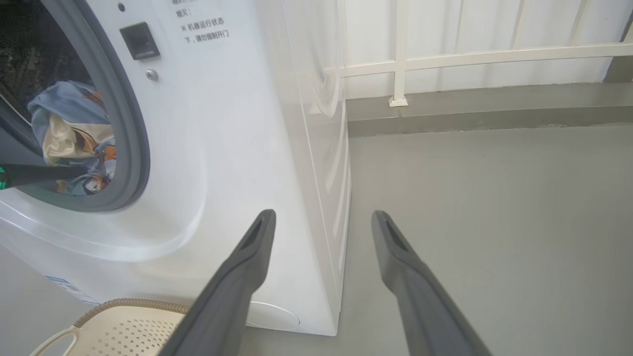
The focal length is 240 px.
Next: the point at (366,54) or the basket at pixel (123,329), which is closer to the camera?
basket at pixel (123,329)
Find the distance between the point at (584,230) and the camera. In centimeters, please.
50.4
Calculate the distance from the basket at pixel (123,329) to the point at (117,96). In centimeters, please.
41.7
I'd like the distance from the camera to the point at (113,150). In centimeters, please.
27.8
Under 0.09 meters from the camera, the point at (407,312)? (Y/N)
Y
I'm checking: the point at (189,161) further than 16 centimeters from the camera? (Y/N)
Y
